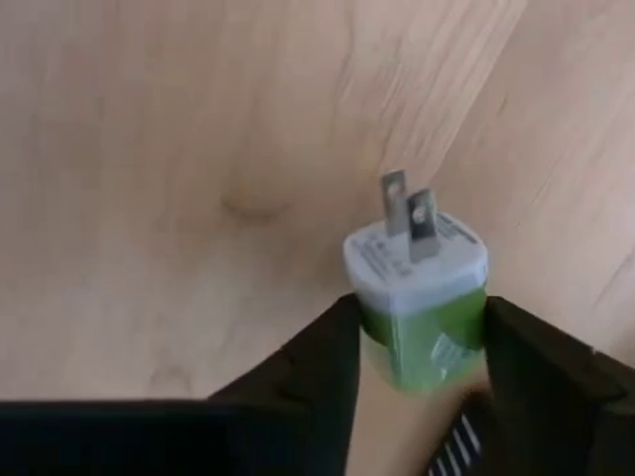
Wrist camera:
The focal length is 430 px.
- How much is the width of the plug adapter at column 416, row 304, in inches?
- Just about 1.1 inches.
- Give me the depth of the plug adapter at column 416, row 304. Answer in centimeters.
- 8.8 centimeters, roughly.
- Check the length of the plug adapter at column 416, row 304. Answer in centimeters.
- It's 5.0 centimeters long.
